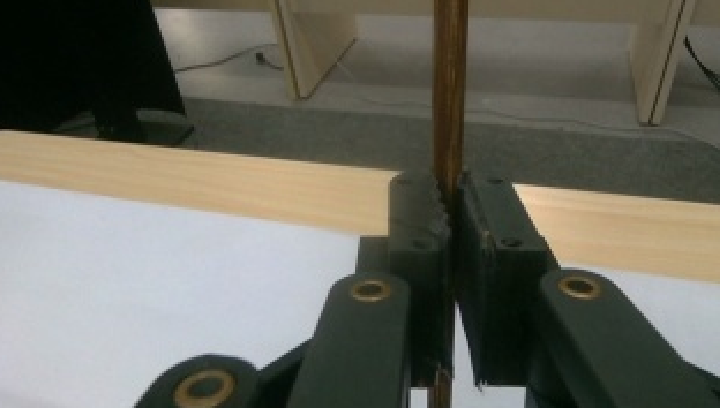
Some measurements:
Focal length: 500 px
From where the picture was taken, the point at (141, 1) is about 52.2 inches away.
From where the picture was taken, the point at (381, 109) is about 69.4 inches away.
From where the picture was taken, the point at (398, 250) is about 3.0 inches away.
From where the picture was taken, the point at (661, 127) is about 58.6 inches away.
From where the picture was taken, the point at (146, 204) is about 16.7 inches away.
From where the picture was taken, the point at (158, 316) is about 13.1 inches away.
